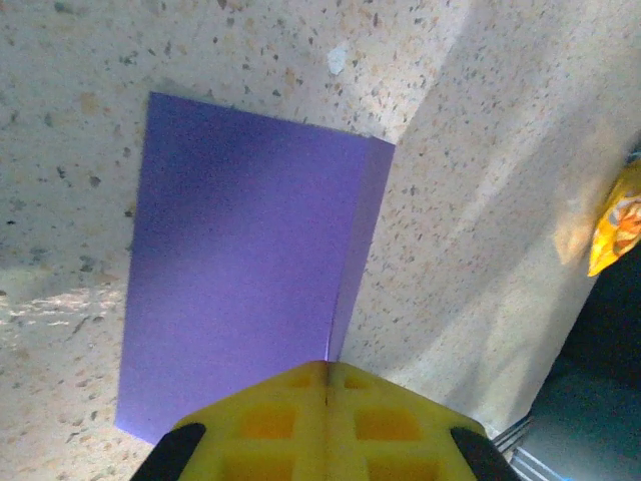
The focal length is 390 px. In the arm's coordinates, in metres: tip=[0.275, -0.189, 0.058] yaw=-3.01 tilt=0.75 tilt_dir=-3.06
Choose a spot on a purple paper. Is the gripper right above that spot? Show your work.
Purple paper: pixel (256, 210)
Going straight down, the gripper lands at: (293, 355)
Error right in the picture ≈ 0.001 m
Error up in the picture ≈ 0.036 m
Picture right, in the arm's axes = (cos(yaw), sin(yaw)) = (cos(-3.01), sin(-3.01)) = (-0.991, -0.131)
Picture up, in the arm's axes = (-sin(yaw), cos(yaw)) = (0.131, -0.991)
Move = error right × picture right + error up × picture up = 0.001 × (-0.991, -0.131) + 0.036 × (0.131, -0.991) = (0.004, -0.036) m
Target = tip + move = (0.275, -0.189) + (0.004, -0.036) = (0.279, -0.225) m
Length of the move = √(0.004² + (-0.036)²) = 0.036 m
Lined up (within 0.02 m)? 0.036 ≥ 0.02, so no
